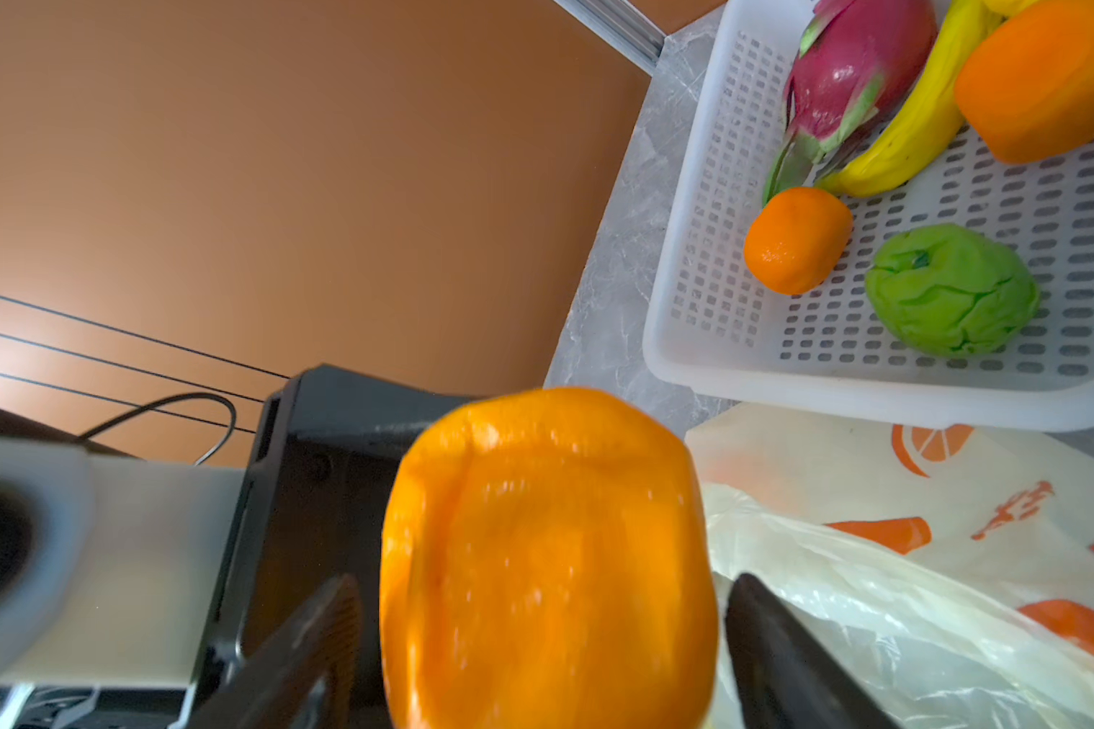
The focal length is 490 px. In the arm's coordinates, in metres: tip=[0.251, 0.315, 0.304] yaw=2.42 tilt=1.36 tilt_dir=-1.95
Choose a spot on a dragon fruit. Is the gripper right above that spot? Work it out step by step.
Dragon fruit: pixel (870, 34)
Going straight down, the gripper lands at: (534, 598)
Gap right in the image ≈ 0.104 m
Gap up in the image ≈ 0.324 m
Image right, in the arm's axes = (cos(yaw), sin(yaw)) = (cos(2.42), sin(2.42)) = (-0.751, 0.661)
Image up, in the arm's axes = (-sin(yaw), cos(yaw)) = (-0.661, -0.751)
Move = gap right * image right + gap up * image up = 0.104 * (-0.751, 0.661) + 0.324 * (-0.661, -0.751) = (-0.292, -0.175) m
New position = tip + move = (0.251, 0.315) + (-0.292, -0.175) = (-0.041, 0.140) m
Length of the move = sqrt((-0.292)^2 + (-0.175)^2) = 0.340 m
Lined up (within 0.02 m)? 0.340 >= 0.02, so no
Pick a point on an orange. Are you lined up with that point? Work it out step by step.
Orange: pixel (549, 616)
Going straight down, the gripper lands at: (534, 598)
Gap right in the image ≈ 0.013 m
Gap up in the image ≈ -0.006 m
Image right, in the arm's axes = (cos(yaw), sin(yaw)) = (cos(2.42), sin(2.42)) = (-0.751, 0.661)
Image up, in the arm's axes = (-sin(yaw), cos(yaw)) = (-0.661, -0.751)
Move = gap right * image right + gap up * image up = 0.013 * (-0.751, 0.661) + (-0.006) * (-0.661, -0.751) = (-0.006, 0.013) m
New position = tip + move = (0.251, 0.315) + (-0.006, 0.013) = (0.245, 0.328) m
Length of the move = sqrt((-0.006)^2 + 0.013^2) = 0.014 m
Lined up (within 0.02 m)? 0.014 < 0.02, so yes
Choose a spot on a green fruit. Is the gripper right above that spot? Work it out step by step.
Green fruit: pixel (952, 286)
Going straight down, the gripper lands at: (534, 598)
Gap right in the image ≈ 0.058 m
Gap up in the image ≈ 0.148 m
Image right, in the arm's axes = (cos(yaw), sin(yaw)) = (cos(2.42), sin(2.42)) = (-0.751, 0.661)
Image up, in the arm's axes = (-sin(yaw), cos(yaw)) = (-0.661, -0.751)
Move = gap right * image right + gap up * image up = 0.058 * (-0.751, 0.661) + 0.148 * (-0.661, -0.751) = (-0.141, -0.073) m
New position = tip + move = (0.251, 0.315) + (-0.141, -0.073) = (0.110, 0.242) m
Length of the move = sqrt((-0.141)^2 + (-0.073)^2) = 0.159 m
Lined up (within 0.02 m)? 0.159 >= 0.02, so no
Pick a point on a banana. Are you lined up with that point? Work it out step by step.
Banana: pixel (927, 121)
Going straight down, the gripper lands at: (534, 598)
Gap right in the image ≈ 0.096 m
Gap up in the image ≈ 0.272 m
Image right, in the arm's axes = (cos(yaw), sin(yaw)) = (cos(2.42), sin(2.42)) = (-0.751, 0.661)
Image up, in the arm's axes = (-sin(yaw), cos(yaw)) = (-0.661, -0.751)
Move = gap right * image right + gap up * image up = 0.096 * (-0.751, 0.661) + 0.272 * (-0.661, -0.751) = (-0.252, -0.141) m
New position = tip + move = (0.251, 0.315) + (-0.252, -0.141) = (-0.001, 0.174) m
Length of the move = sqrt((-0.252)^2 + (-0.141)^2) = 0.289 m
Lined up (within 0.02 m)? 0.289 >= 0.02, so no
